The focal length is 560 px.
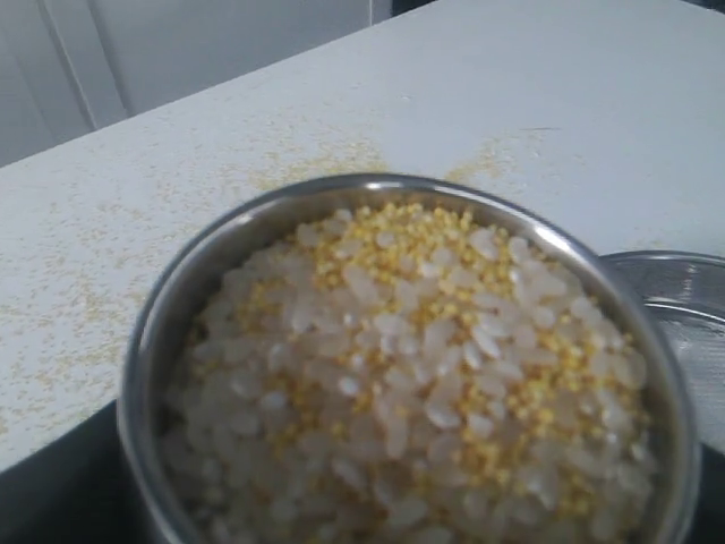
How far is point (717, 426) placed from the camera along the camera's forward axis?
0.282m

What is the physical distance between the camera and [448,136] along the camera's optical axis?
0.485 metres

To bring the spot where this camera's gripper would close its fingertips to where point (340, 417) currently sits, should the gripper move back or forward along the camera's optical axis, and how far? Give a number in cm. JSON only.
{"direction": "back", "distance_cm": 3.9}

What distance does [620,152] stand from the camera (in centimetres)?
46.2

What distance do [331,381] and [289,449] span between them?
12 mm

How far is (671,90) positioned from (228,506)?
0.584 m

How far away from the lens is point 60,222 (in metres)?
0.424

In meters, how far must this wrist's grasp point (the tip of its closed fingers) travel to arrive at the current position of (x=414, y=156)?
0.364

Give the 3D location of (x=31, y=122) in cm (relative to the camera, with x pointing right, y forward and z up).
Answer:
(-51.2, 87.4, 19.2)

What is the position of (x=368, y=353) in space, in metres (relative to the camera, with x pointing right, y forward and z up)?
(0.001, 0.088, -0.017)

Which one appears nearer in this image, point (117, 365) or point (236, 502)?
point (236, 502)

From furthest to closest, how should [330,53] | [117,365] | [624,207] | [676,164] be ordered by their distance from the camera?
[330,53] > [676,164] > [624,207] > [117,365]

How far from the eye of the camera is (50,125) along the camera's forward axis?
895mm

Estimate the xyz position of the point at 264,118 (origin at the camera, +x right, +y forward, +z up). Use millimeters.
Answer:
(-90, 518, 119)

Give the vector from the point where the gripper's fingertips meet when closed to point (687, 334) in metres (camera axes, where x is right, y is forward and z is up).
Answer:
(0.182, 0.198, -0.018)

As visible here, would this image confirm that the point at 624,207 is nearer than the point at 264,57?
Yes

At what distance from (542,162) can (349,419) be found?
1.360ft

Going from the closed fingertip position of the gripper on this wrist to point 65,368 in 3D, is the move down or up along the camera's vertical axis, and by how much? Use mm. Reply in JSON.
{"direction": "down", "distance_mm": 40}

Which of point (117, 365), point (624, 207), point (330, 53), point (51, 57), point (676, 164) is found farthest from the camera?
point (51, 57)

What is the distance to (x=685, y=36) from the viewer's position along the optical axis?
61.3 centimetres

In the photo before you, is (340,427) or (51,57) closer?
(340,427)

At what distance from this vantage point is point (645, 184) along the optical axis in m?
0.433

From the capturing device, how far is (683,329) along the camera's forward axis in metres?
0.321

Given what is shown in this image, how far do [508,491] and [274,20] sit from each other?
110.3 cm

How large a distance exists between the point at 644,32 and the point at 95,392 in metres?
0.638

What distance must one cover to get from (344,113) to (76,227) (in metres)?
0.246

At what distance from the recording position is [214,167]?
0.467 m
